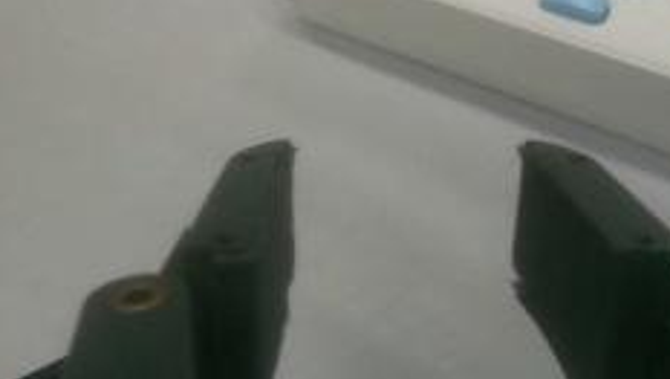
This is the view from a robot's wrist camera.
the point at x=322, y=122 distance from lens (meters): 0.190
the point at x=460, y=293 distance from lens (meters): 0.157
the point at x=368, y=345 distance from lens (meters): 0.151
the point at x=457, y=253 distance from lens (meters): 0.163
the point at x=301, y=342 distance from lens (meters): 0.152
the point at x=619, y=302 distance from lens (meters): 0.071
